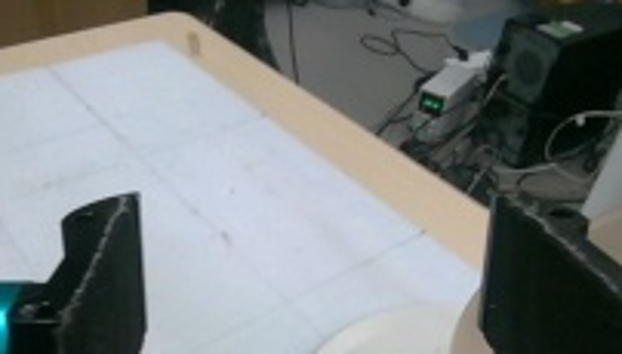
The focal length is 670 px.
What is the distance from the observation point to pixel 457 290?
0.447 metres

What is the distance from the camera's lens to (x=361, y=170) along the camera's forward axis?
590mm

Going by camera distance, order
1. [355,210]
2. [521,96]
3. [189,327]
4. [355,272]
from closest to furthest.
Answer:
[189,327] < [355,272] < [355,210] < [521,96]

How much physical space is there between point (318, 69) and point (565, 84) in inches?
31.89

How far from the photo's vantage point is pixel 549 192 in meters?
1.759

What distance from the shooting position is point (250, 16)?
1.598 metres

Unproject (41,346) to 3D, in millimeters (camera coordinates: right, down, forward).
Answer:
(-28, 18, 67)

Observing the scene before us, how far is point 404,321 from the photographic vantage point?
404mm

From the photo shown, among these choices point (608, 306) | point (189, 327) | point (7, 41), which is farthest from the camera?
point (7, 41)

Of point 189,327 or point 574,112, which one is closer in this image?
point 189,327

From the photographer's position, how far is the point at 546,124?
1.759 metres

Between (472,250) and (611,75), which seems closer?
(472,250)

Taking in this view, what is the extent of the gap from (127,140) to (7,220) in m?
0.136

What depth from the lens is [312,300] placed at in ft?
1.414

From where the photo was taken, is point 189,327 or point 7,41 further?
point 7,41

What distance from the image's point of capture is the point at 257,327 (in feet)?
1.333

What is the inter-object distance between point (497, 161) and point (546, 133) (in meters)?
0.138

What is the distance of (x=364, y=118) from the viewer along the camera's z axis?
78.49 inches

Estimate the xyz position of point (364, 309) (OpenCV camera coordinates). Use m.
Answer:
(0.033, 0.085, 0.427)

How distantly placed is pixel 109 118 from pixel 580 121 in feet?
4.656

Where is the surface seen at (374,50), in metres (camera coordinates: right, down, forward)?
(0.212, -0.436, 2.395)

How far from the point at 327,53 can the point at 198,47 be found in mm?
1594

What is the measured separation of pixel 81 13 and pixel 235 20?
727 mm
